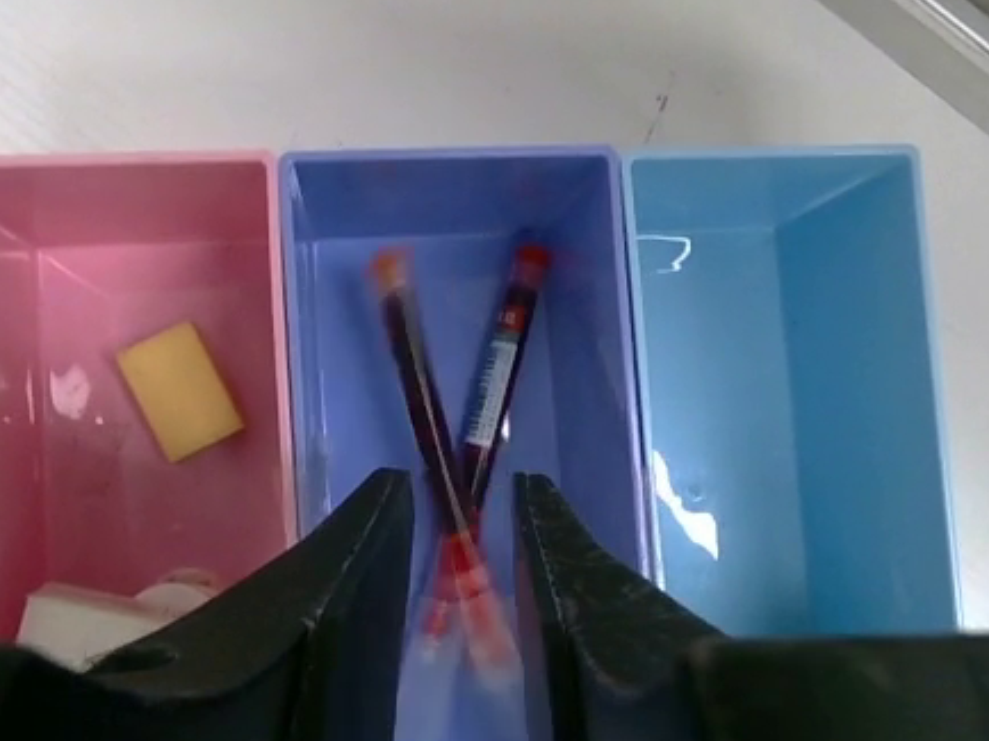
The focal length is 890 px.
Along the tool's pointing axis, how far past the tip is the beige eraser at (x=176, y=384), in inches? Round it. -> Still 3 in.
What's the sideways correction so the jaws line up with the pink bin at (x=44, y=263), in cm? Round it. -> About 12 cm to the left, I think.
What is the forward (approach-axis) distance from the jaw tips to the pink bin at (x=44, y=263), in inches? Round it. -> It's 4 in.
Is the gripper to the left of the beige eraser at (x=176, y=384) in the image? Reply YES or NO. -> NO
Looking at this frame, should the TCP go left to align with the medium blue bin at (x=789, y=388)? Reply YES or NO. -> NO
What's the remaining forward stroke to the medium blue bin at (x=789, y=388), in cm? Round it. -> 9 cm along the approach axis.
